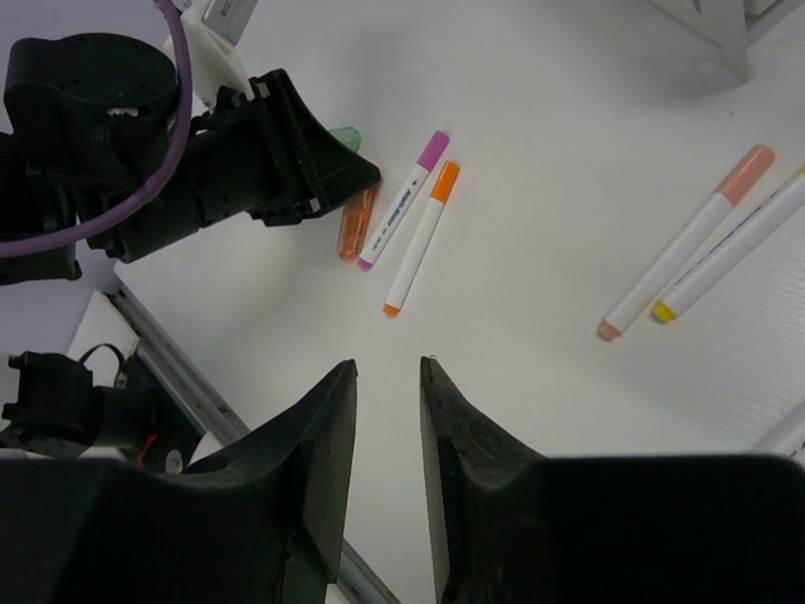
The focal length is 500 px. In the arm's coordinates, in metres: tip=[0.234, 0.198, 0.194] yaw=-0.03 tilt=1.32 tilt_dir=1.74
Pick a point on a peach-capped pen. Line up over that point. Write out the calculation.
Peach-capped pen: at (759, 160)
Spot straight below the gripper: (577, 427)
Offset right in the image ≈ 0.112 m
Offset up in the image ≈ 0.120 m
Image right, in the arm's axes = (cos(yaw), sin(yaw)) = (cos(-0.03), sin(-0.03)) = (1.000, -0.030)
Image up, in the arm's axes = (-sin(yaw), cos(yaw)) = (0.030, 1.000)
Move = offset right · image right + offset up · image up = 0.112 · (1.000, -0.030) + 0.120 · (0.030, 1.000) = (0.116, 0.117) m
New position = tip + move = (0.234, 0.198) + (0.116, 0.117) = (0.350, 0.315) m
Length of the move = √(0.116² + 0.117²) = 0.165 m
Lined up to begin with (within 0.02 m)? 0.165 ≥ 0.02, so no
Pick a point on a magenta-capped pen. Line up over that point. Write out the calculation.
Magenta-capped pen: at (432, 154)
Spot straight below the gripper: (577, 427)
Offset right in the image ≈ -0.077 m
Offset up in the image ≈ 0.210 m
Image right, in the arm's axes = (cos(yaw), sin(yaw)) = (cos(-0.03), sin(-0.03)) = (1.000, -0.030)
Image up, in the arm's axes = (-sin(yaw), cos(yaw)) = (0.030, 1.000)
Move = offset right · image right + offset up · image up = -0.077 · (1.000, -0.030) + 0.210 · (0.030, 1.000) = (-0.071, 0.212) m
New position = tip + move = (0.234, 0.198) + (-0.071, 0.212) = (0.163, 0.410) m
Length of the move = √((-0.071)² + 0.212²) = 0.224 m
Lined up to begin with (within 0.02 m)? 0.224 ≥ 0.02, so no
